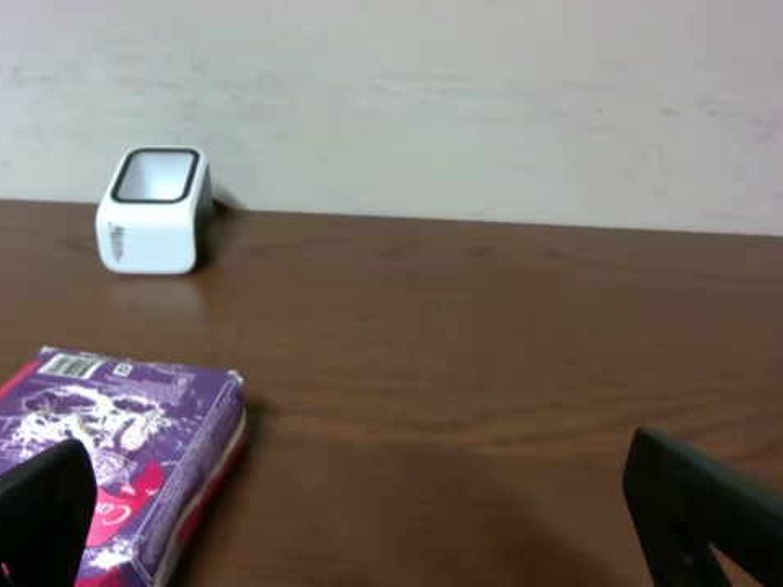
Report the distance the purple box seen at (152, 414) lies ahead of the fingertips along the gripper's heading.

0.133 m

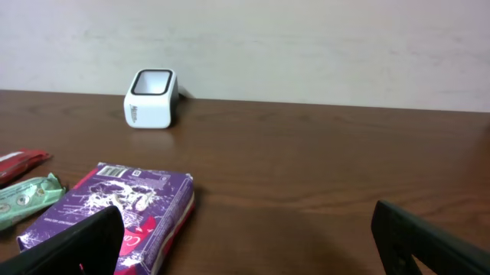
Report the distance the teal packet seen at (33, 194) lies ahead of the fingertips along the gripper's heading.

0.162 m

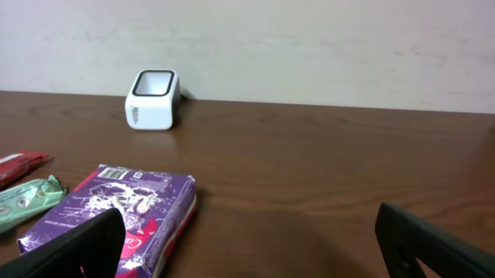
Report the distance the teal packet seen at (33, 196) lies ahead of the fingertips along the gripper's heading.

0.162 m

